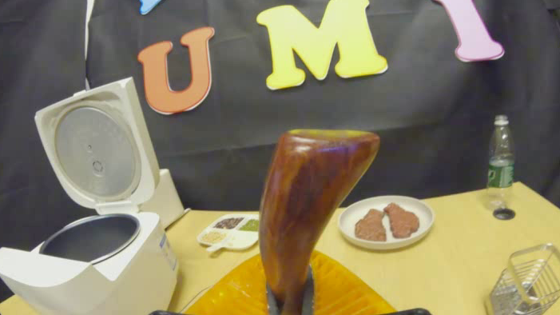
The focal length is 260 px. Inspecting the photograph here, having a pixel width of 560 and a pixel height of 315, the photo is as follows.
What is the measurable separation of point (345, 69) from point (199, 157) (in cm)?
53.0

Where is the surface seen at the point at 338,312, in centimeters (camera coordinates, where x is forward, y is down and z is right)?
(7.9, 6.7, 2.2)

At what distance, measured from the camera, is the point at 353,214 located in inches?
22.49

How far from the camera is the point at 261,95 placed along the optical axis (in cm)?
71.9

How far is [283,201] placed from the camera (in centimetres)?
8.1

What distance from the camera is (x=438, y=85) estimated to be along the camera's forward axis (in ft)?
1.96

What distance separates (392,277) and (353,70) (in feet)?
1.94

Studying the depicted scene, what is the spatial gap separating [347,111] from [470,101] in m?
0.39

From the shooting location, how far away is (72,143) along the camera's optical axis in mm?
348

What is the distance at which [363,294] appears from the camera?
8.9 centimetres

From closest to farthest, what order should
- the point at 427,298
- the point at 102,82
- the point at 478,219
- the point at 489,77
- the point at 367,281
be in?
the point at 427,298, the point at 367,281, the point at 478,219, the point at 489,77, the point at 102,82

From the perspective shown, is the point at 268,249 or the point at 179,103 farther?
the point at 179,103

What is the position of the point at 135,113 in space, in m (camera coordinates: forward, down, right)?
(0.336, -0.072, -0.218)

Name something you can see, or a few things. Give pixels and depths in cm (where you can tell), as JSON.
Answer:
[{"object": "wire chopstick holder", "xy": [528, 288]}, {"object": "wooden spoon", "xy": [307, 208], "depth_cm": 8.1}]

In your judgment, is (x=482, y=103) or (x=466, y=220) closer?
(x=466, y=220)

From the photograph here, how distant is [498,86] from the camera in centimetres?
53.1

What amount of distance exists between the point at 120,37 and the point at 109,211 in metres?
0.70

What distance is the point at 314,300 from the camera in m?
0.09
